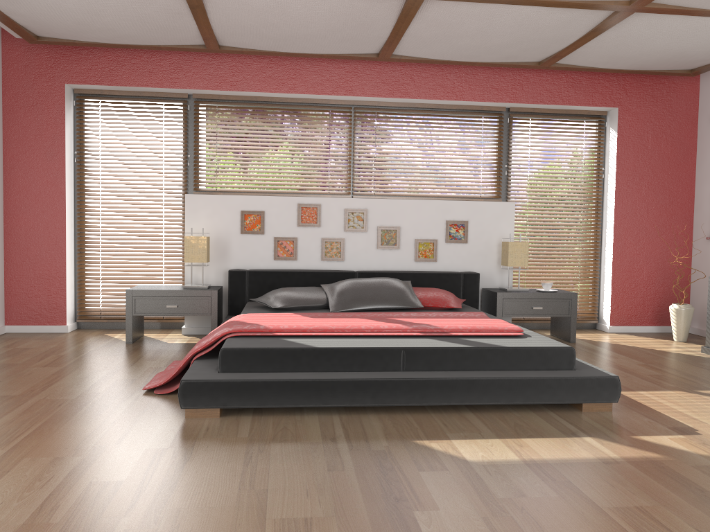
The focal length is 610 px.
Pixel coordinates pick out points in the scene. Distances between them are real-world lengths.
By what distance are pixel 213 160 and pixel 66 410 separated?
3.05m

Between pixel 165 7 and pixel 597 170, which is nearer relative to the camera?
pixel 165 7

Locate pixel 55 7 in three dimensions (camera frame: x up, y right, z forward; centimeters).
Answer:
(169, -196, 403)

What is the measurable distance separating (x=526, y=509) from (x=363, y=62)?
4316 millimetres

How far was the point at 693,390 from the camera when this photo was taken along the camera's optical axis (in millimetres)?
3620

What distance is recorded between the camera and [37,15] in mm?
4204

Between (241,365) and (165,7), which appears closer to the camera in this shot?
(241,365)

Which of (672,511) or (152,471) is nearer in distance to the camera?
(672,511)

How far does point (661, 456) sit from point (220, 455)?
1.78 metres

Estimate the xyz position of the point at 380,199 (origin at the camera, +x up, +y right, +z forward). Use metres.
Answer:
(0.59, 0.22, 5.40)

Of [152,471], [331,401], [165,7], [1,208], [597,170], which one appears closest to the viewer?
[152,471]

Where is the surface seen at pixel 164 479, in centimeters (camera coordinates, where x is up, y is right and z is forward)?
(-76, -68, 219)

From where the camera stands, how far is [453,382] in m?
3.02

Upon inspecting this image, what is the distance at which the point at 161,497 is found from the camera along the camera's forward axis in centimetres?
204

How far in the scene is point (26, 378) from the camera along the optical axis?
3618mm

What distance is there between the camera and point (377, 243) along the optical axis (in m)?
5.40

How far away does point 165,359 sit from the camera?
421 cm

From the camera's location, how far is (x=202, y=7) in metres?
4.07

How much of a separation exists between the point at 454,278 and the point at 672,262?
222 centimetres

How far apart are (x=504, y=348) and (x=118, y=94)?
4.05 m

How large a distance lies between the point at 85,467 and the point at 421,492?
1238mm

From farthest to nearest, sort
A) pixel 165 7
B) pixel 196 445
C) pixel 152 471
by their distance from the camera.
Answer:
pixel 165 7 → pixel 196 445 → pixel 152 471

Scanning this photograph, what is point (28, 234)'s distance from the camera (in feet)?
17.0
